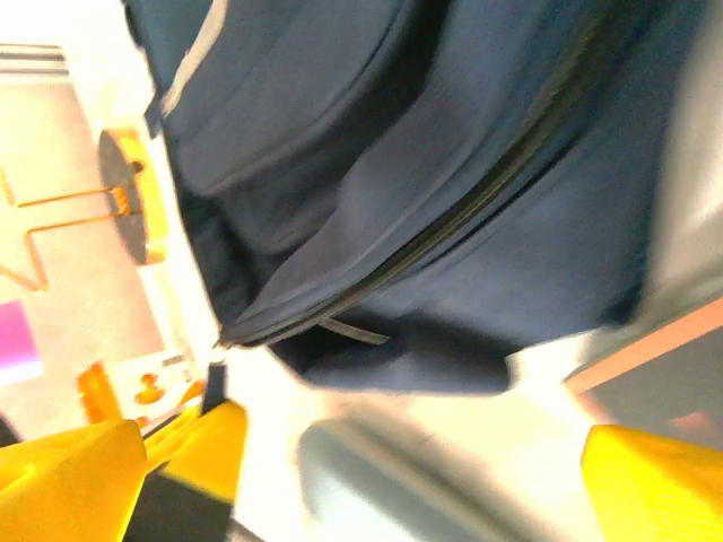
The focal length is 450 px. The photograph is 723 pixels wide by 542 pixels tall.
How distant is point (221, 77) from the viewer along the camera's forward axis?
0.17 metres

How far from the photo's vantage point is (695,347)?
4.63 inches

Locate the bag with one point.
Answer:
[395, 169]

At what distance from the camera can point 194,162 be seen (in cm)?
21.3

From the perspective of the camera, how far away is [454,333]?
4.56 inches

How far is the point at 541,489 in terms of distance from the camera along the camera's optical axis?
0.618 ft

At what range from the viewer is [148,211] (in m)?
0.45

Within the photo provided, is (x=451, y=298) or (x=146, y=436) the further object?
(x=146, y=436)

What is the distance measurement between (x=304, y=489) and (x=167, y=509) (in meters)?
0.12

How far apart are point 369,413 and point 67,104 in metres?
0.68

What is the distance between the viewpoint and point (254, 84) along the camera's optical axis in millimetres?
144

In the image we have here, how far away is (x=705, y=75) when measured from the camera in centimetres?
11.2

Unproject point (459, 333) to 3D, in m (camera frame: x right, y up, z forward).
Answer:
(0.026, -0.015, 0.116)

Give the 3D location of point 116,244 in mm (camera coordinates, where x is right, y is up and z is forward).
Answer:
(-365, 45, 660)

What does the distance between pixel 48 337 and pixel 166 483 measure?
53.6 centimetres

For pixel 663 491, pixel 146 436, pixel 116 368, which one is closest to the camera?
pixel 663 491

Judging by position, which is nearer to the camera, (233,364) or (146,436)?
(146,436)
